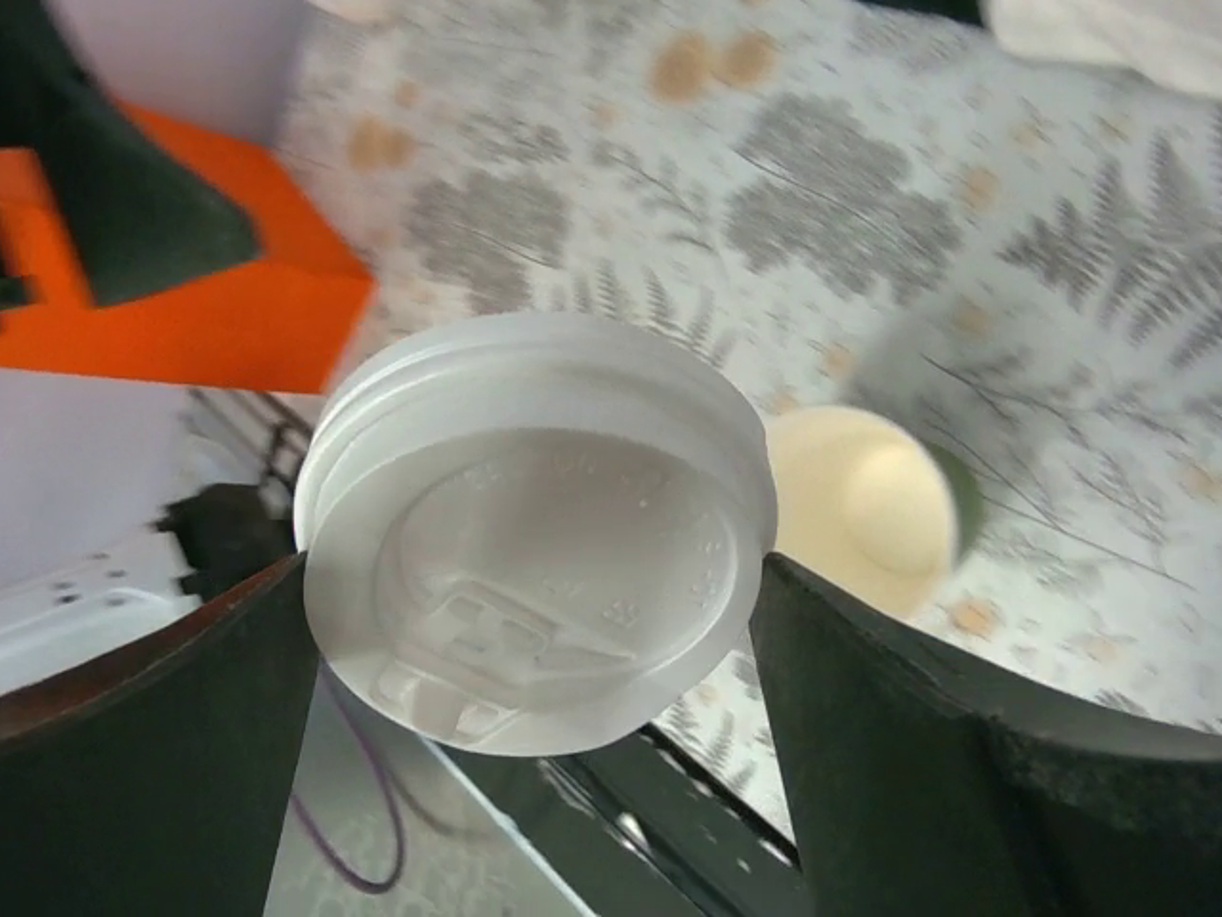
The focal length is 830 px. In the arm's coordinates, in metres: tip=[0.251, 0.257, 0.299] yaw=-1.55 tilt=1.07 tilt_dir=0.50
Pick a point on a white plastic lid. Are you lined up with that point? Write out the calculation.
White plastic lid: at (535, 488)
Where the gripper would land if lowered straight down: (536, 569)
Offset right in the image ≈ 0.019 m
Offset up in the image ≈ 0.015 m
Image right, in the arm's axes = (cos(yaw), sin(yaw)) = (cos(-1.55), sin(-1.55)) = (0.021, -1.000)
Image up, in the arm's axes = (-sin(yaw), cos(yaw)) = (1.000, 0.021)
Move = offset right · image right + offset up · image up = 0.019 · (0.021, -1.000) + 0.015 · (1.000, 0.021) = (0.015, -0.019) m
Target = tip + move = (0.251, 0.257) + (0.015, -0.019) = (0.266, 0.238) m
Distance to move = √(0.015² + (-0.019)²) = 0.024 m
Lined up (within 0.02 m)? 0.024 ≥ 0.02, so no
